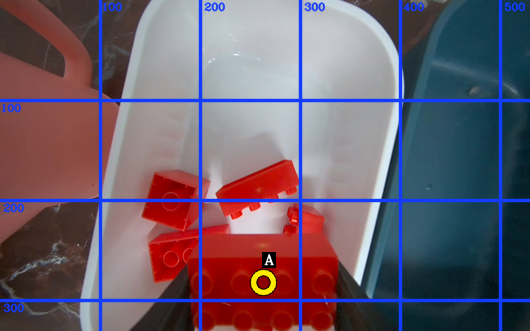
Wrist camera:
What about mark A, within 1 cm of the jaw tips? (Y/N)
N
